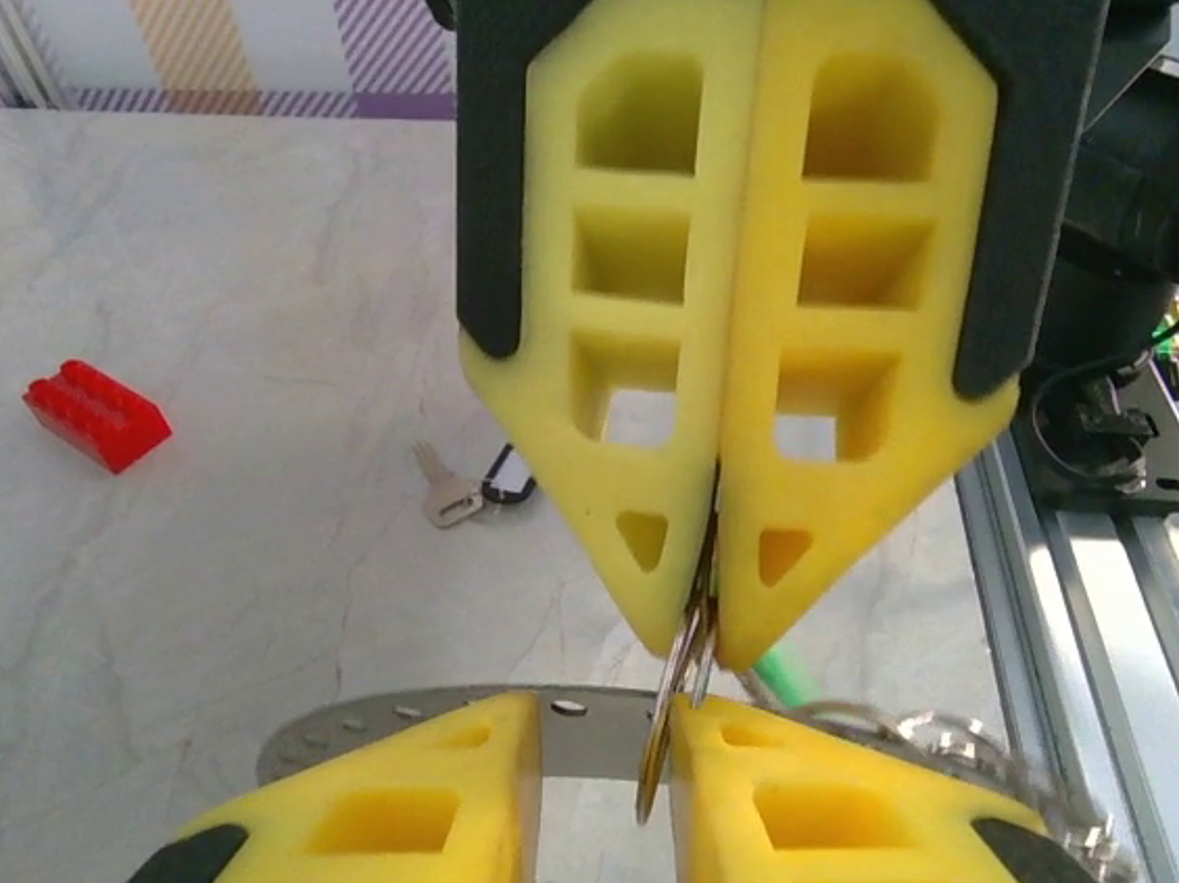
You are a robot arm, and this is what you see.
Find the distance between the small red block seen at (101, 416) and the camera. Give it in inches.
I'd say 14.5 inches.
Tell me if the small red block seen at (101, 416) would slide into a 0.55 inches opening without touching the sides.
nope
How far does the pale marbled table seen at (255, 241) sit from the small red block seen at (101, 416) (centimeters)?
17.8 centimeters
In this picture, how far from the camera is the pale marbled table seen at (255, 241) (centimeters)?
Maybe 50.7 centimeters.
